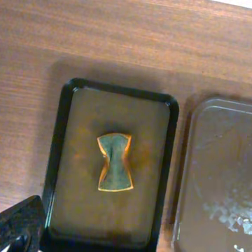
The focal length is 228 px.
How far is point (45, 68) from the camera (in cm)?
39.0
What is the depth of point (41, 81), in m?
0.387
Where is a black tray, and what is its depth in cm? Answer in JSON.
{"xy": [60, 154], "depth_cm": 38.0}
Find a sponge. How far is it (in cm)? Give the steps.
Location: (114, 162)
Edges: (114, 133), (115, 191)
Apparent size = sqrt((115 - 114)^2 + (191 - 133)^2) = 58 px
Real size: about 9.4 cm
Depth = focal length * real size / apparent size = 228 * 9.4 / 58 = 37.0 cm
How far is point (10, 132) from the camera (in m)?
0.377
